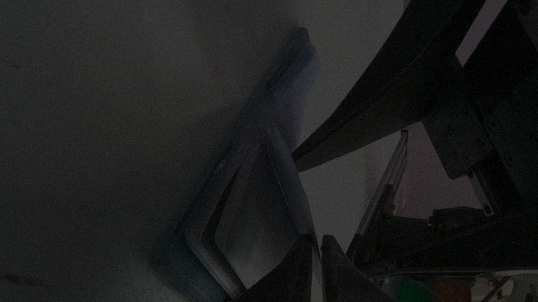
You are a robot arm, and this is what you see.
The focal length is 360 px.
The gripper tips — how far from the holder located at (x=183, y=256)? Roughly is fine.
0.05 metres
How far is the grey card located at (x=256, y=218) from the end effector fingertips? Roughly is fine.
0.03 metres
